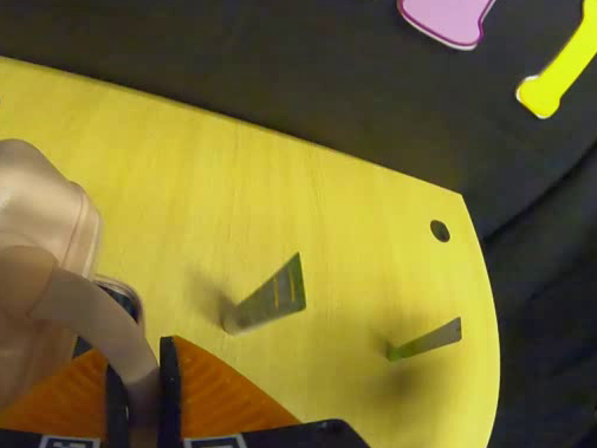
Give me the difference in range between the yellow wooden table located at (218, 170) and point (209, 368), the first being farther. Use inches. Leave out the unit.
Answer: 16.9
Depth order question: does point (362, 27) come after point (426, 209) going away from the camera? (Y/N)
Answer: N
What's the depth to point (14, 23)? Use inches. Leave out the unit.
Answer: 13.9
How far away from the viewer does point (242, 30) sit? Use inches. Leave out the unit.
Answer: 16.5
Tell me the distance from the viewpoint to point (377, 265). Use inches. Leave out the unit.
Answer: 24.0
